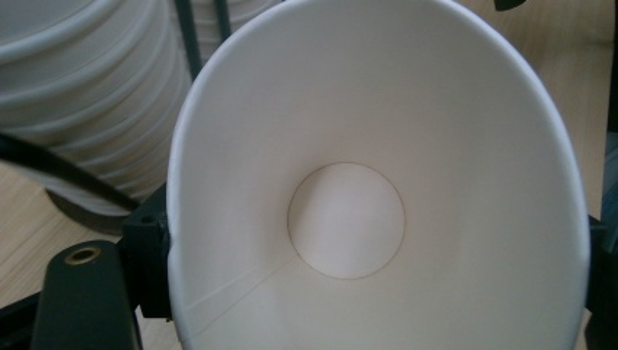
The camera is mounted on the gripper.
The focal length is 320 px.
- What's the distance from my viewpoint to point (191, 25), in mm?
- roughly 137mm
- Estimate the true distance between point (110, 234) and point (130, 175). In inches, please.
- roughly 2.6in
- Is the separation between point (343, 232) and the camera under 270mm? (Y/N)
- Y
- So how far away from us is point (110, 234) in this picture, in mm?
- roughly 183mm
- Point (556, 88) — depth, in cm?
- roughly 29.3cm
